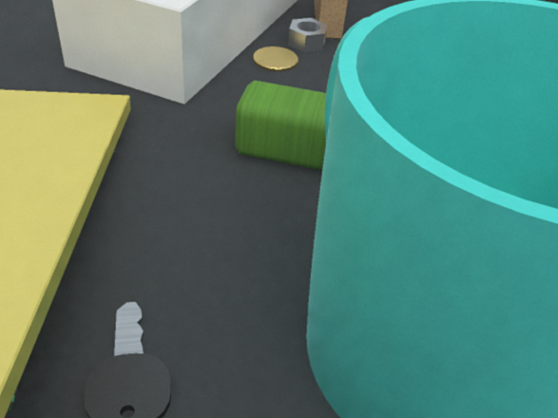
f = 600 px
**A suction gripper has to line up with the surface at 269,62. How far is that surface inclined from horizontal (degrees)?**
~1 degree

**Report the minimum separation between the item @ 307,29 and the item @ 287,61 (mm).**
~6 millimetres

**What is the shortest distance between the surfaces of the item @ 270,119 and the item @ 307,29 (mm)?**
~77 millimetres

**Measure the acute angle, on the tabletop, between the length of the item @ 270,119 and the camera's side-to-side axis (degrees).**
~13 degrees

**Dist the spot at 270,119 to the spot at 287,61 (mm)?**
~89 millimetres

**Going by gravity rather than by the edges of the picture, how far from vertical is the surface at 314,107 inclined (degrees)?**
~90 degrees

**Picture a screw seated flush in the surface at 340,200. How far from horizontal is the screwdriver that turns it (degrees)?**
~1 degree

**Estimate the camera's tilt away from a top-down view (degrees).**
~48 degrees

